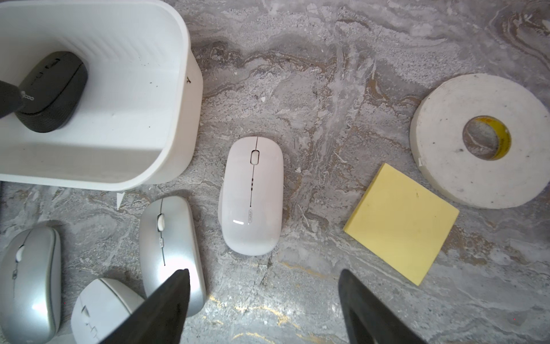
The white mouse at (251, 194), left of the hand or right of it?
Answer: left
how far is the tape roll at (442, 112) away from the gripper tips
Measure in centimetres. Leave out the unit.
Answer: 22.6
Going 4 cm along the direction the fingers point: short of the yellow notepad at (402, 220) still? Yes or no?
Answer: yes
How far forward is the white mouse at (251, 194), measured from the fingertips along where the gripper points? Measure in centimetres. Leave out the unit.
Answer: 8.7
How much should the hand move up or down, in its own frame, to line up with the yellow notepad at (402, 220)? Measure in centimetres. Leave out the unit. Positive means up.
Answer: -3.3
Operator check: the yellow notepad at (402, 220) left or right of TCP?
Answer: right
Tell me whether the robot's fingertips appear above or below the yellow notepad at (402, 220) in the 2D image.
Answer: below
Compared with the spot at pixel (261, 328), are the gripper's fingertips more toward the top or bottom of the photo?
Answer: top
